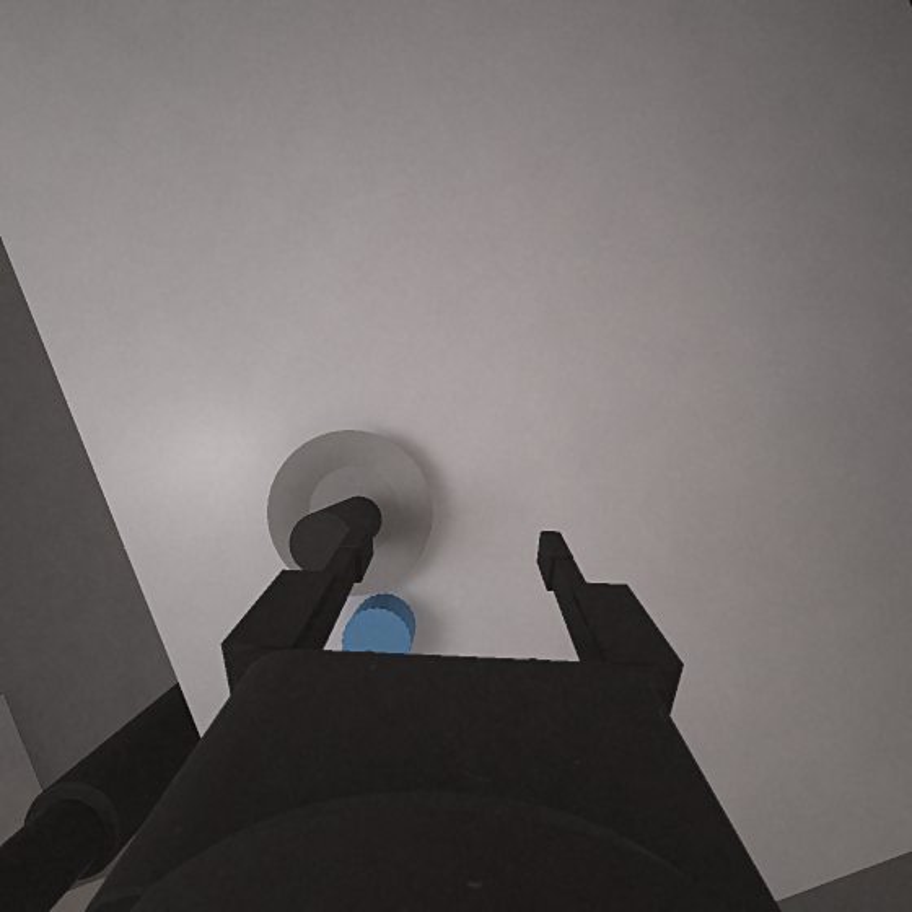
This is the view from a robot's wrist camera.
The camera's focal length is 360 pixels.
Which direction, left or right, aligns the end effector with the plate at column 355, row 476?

left

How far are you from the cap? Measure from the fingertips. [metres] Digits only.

0.203

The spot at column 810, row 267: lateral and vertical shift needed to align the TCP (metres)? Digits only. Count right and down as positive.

+0.321, -0.148

